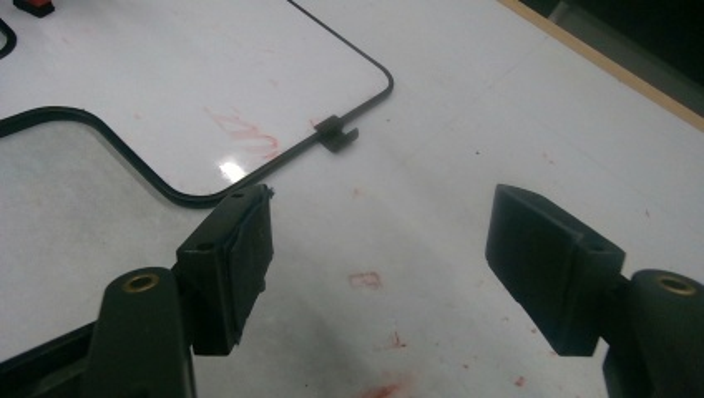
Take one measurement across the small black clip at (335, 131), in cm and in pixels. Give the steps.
Physical size ≈ 1.7 cm
Edges: (326, 119), (345, 144)
Apparent size = √((345 - 326)² + (144 - 119)²) = 31 px
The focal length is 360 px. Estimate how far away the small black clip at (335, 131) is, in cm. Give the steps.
Distance = focal length · physical size / apparent size = 360 · 1.7 / 31 = 19.7 cm
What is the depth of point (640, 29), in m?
1.309
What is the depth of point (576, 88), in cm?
31.3
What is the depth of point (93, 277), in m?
0.127
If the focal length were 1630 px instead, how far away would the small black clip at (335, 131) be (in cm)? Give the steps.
Distance = focal length · physical size / apparent size = 1630 · 1.7 / 31 = 89.4 cm
